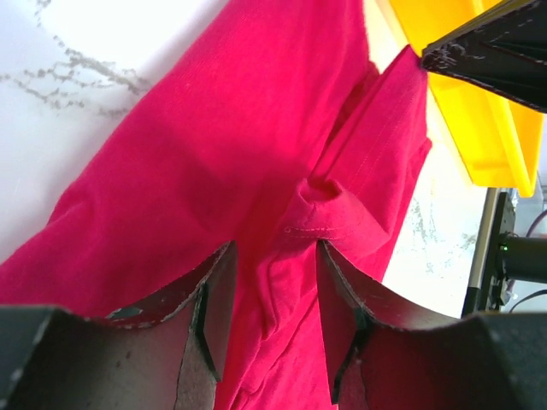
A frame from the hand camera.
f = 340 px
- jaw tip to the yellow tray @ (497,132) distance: 313 millimeters.
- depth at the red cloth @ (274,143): 180 millimeters.
